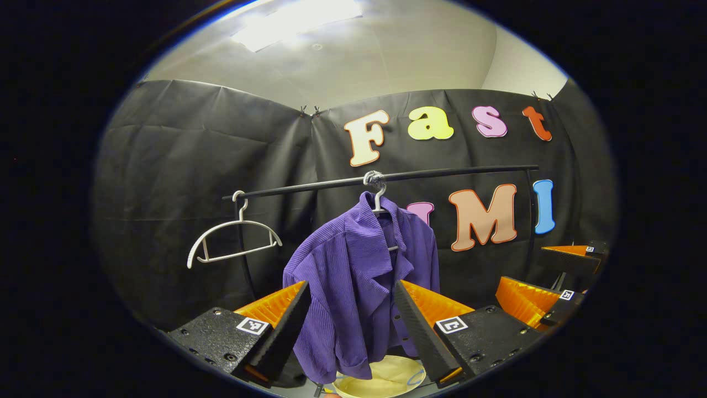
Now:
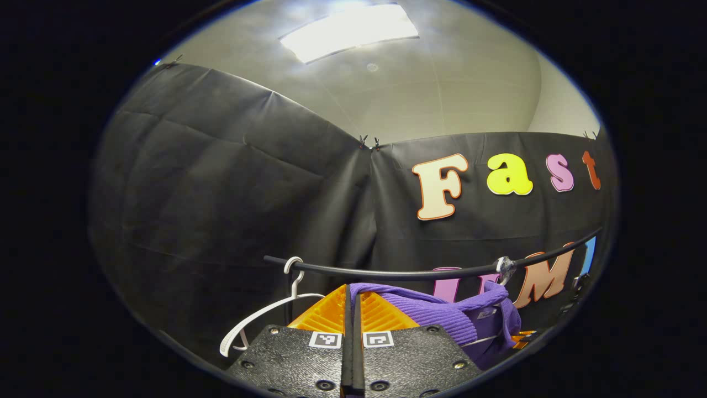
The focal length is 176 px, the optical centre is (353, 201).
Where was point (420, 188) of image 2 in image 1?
[351, 141]
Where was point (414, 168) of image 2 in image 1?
[345, 126]
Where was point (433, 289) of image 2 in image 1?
hidden
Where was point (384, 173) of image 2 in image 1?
[323, 134]
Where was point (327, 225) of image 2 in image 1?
[274, 179]
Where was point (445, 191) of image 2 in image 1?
[370, 141]
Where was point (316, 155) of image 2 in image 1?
[259, 127]
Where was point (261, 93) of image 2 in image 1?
[213, 90]
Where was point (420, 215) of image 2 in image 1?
[352, 163]
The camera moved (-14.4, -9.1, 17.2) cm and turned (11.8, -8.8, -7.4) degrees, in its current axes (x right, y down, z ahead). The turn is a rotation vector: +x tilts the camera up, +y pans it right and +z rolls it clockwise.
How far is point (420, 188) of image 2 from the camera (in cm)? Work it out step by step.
Match in image 1: (351, 141)
Lens distortion: too large to triangulate
Estimated depth ≈ 75.7 cm
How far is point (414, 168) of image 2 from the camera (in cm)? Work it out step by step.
Match in image 1: (345, 126)
Lens distortion: too large to triangulate
Estimated depth ≈ 79.9 cm
